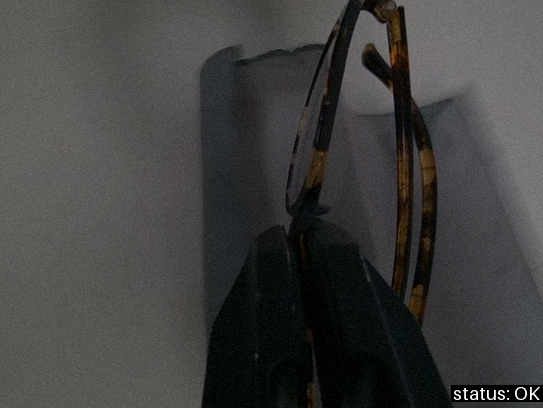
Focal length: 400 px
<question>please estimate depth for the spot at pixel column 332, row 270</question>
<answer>69 mm</answer>
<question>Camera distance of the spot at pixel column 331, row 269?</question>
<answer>70 mm</answer>
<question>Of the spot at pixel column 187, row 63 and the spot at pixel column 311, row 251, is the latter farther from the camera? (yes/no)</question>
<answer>no</answer>
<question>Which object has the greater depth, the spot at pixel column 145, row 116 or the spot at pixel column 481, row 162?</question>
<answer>the spot at pixel column 481, row 162</answer>
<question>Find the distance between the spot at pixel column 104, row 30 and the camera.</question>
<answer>182 mm</answer>
